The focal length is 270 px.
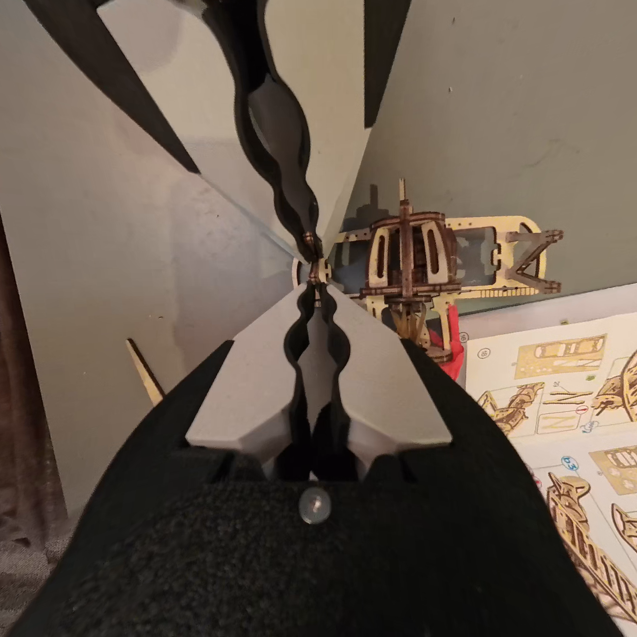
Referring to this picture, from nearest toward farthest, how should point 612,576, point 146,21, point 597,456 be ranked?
point 146,21
point 612,576
point 597,456

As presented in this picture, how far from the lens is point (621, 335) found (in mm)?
133

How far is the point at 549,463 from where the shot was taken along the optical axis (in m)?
0.164

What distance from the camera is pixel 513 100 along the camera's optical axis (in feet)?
0.478

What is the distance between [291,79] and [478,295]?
12.7 centimetres

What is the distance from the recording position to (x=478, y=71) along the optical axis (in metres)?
0.145

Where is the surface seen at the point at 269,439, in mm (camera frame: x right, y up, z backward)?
(-12, -30, -68)

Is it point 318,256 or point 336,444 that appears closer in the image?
point 318,256

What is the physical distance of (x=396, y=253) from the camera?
0.139 meters

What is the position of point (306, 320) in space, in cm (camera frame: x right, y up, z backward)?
(-0.6, -0.1, -12.7)

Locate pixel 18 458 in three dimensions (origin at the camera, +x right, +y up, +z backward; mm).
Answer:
(-246, -116, -227)

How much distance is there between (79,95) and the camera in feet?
0.513

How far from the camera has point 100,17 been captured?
0.065 metres

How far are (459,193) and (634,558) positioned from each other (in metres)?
0.205

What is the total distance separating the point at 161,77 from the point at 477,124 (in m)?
0.155

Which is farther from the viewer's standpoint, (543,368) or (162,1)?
(543,368)

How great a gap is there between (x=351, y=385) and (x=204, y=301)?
4.97 inches

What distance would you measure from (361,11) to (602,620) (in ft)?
0.418

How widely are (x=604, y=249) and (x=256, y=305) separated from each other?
0.669 ft

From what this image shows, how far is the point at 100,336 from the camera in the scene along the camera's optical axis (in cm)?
17.8

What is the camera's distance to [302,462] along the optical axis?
0.589ft

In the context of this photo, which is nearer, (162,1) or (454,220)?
(162,1)

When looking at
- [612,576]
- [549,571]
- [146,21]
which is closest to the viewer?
[549,571]
